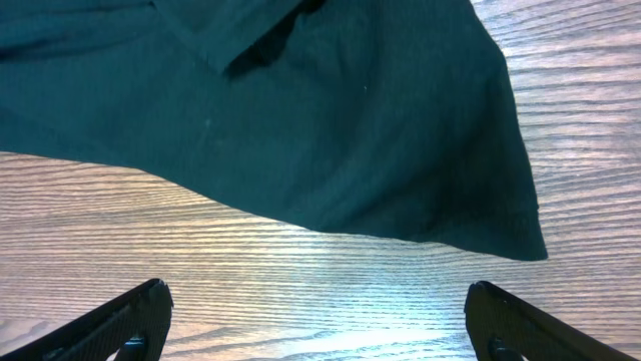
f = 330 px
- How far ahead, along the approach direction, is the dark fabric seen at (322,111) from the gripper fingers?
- 12.1 cm
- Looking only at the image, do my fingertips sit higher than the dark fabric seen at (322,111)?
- no
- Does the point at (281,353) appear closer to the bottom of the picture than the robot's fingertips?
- yes
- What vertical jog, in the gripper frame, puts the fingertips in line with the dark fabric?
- 2.7 cm up
